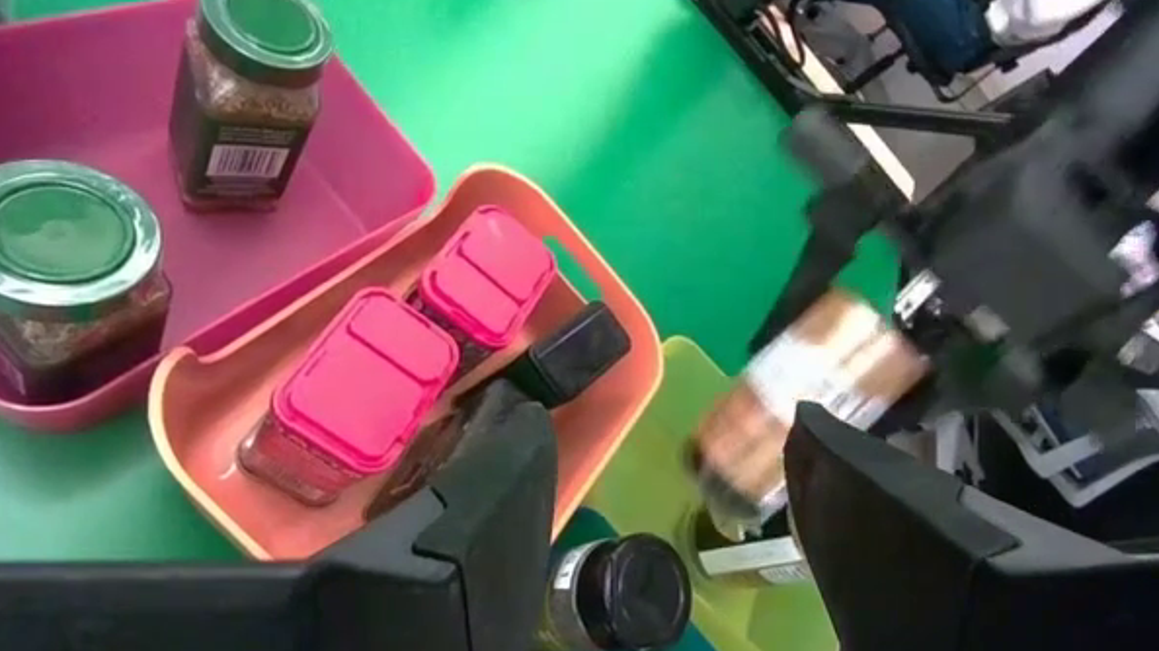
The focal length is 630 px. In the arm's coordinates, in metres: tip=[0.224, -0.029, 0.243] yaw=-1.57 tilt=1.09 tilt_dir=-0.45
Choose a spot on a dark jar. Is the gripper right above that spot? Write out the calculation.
Dark jar: pixel (615, 595)
Spot straight below the gripper: (284, 608)
Gap right in the picture ≈ 0.086 m
Gap up in the picture ≈ 0.000 m
Picture right, in the arm's axes = (cos(yaw), sin(yaw)) = (cos(-1.57), sin(-1.57)) = (0.001, -1.000)
Picture up, in the arm's axes = (-sin(yaw), cos(yaw)) = (1.000, 0.001)
Move = gap right × picture right + gap up × picture up = 0.086 × (0.001, -1.000) + 0.000 × (1.000, 0.001) = (0.000, -0.086) m
Target = tip + move = (0.224, -0.029) + (0.000, -0.086) = (0.224, -0.115) m
Length of the move = √(0.000² + (-0.086)²) = 0.086 m
Lined up (within 0.02 m)? 0.086 ≥ 0.02, so no
